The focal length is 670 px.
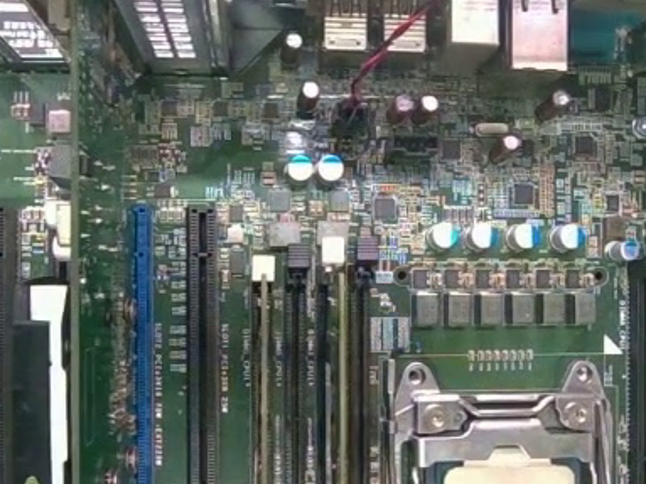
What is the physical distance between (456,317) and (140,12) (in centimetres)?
12.6

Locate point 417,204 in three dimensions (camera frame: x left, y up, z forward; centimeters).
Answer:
(-3.0, 1.2, 21.7)

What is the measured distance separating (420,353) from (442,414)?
0.020m

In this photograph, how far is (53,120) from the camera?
206 mm

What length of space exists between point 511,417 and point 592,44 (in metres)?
0.123

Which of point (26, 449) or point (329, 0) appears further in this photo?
point (329, 0)

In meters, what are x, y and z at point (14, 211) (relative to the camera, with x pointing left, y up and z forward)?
(0.094, 0.009, 0.203)

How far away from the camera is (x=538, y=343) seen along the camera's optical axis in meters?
0.217

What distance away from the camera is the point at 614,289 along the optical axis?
22.2 centimetres

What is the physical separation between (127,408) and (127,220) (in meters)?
0.052

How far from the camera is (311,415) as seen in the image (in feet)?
0.677

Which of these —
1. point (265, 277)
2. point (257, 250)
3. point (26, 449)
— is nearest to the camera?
point (26, 449)

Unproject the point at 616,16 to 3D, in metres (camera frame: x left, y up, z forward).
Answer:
(-0.092, 0.070, 0.215)

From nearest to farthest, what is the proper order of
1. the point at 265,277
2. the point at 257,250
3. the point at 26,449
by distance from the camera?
the point at 26,449 → the point at 265,277 → the point at 257,250

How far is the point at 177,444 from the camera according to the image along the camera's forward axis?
0.204m

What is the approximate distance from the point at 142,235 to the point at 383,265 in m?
0.075

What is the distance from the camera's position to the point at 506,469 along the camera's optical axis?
0.676 feet

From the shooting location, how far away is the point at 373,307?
21.3cm

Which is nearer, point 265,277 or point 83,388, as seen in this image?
point 83,388

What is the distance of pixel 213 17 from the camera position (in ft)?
0.574

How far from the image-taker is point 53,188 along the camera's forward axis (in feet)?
0.676

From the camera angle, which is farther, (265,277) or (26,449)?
(265,277)

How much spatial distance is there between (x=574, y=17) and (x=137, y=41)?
0.132 meters
